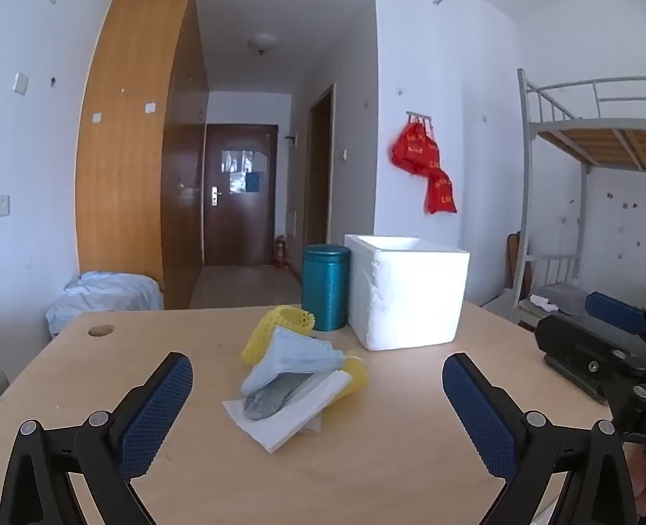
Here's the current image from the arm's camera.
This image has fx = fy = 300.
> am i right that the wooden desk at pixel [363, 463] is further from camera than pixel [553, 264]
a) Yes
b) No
b
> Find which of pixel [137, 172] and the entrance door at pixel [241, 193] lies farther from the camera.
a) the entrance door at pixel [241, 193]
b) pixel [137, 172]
a
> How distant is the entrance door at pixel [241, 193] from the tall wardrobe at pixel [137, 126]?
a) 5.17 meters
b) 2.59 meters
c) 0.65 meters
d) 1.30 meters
b
